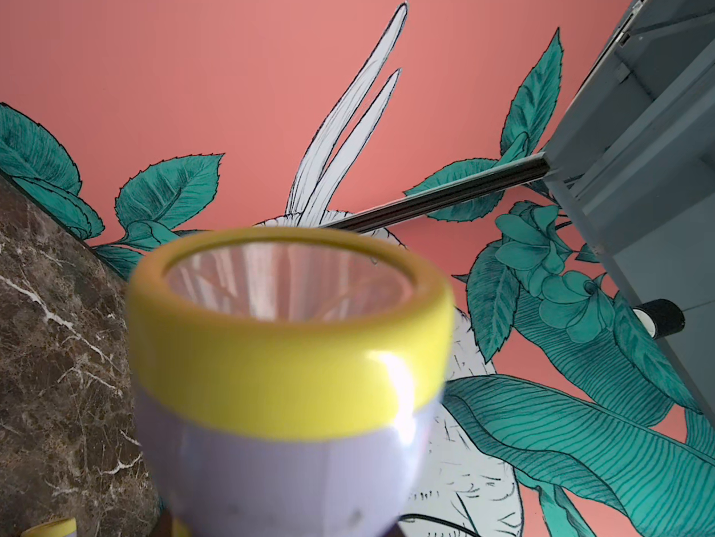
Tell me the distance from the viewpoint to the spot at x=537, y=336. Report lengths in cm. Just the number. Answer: 84.2
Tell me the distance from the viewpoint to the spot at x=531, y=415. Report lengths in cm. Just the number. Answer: 77.9
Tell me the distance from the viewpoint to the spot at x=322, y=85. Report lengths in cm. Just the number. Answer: 56.8
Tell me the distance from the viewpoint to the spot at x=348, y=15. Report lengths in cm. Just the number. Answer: 49.9
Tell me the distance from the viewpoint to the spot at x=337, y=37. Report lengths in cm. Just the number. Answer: 51.7
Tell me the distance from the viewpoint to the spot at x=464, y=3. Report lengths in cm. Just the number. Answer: 56.9
